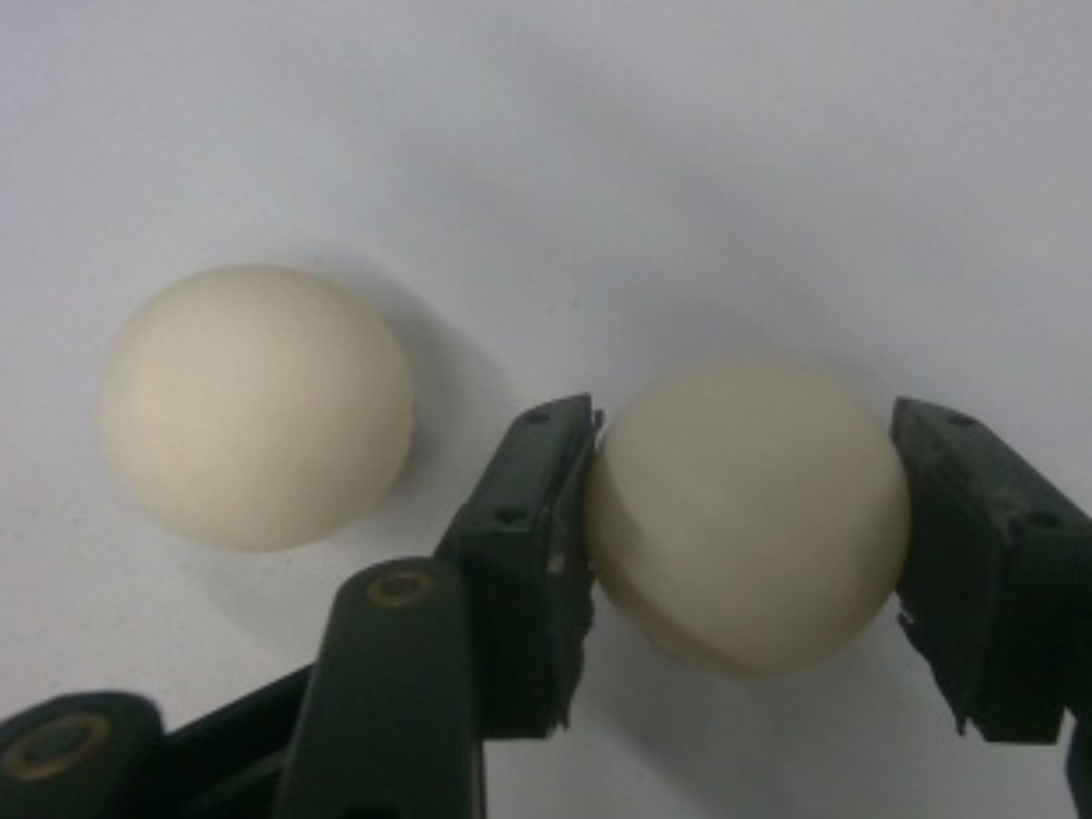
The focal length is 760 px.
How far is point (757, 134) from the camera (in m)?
0.15
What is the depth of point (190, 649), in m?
0.12
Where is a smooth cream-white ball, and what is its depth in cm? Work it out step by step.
Pixel: (253, 393)
Endpoints: (257, 267), (257, 551)
Apparent size = 551 - 267 = 284 px
Physical size ≈ 3.7 cm
Depth = focal length · physical size / apparent size = 760 · 3.7 / 284 = 9.9 cm
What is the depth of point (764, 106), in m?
0.15
